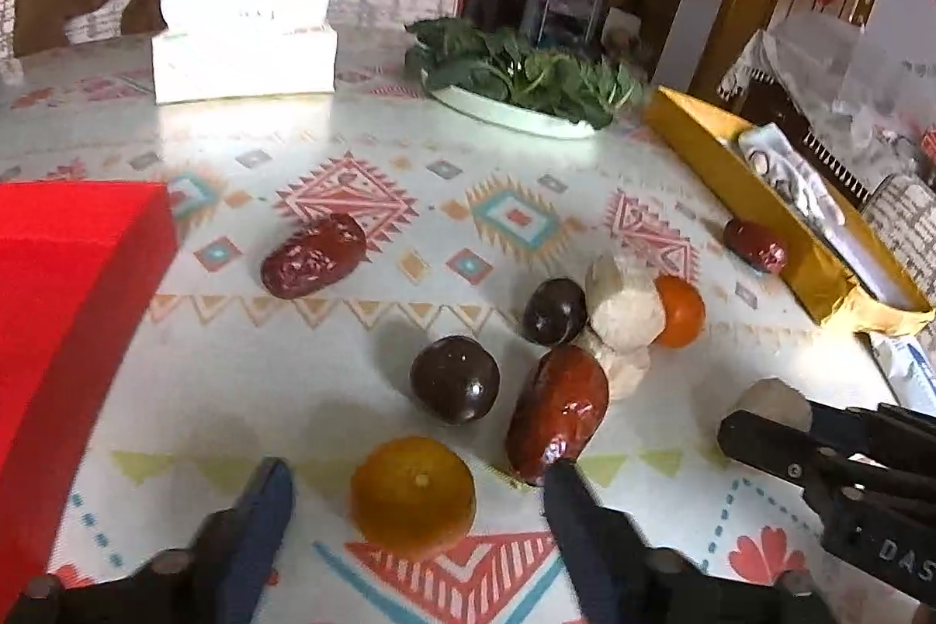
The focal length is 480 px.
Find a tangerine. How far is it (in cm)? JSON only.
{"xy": [414, 497], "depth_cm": 10.8}
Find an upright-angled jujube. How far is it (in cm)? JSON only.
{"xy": [557, 411], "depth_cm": 13.4}
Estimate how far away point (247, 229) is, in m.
0.206
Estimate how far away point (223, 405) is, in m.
0.146
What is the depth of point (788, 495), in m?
0.154
